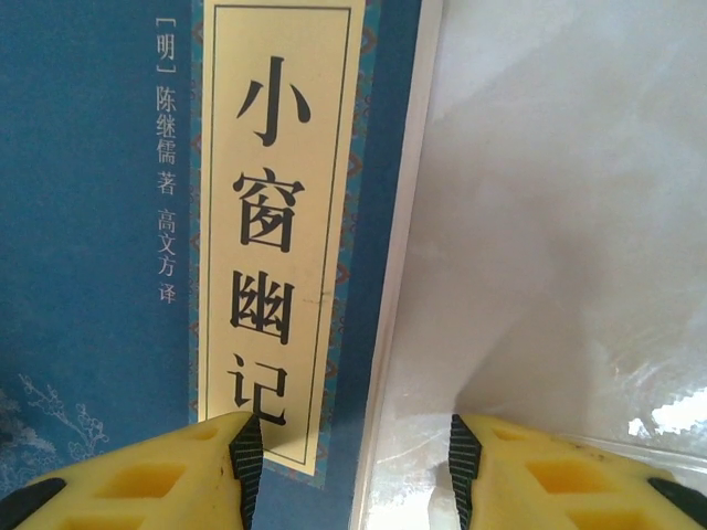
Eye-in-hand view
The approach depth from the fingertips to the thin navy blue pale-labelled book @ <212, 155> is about 20 mm.
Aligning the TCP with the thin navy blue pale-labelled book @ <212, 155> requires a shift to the left.
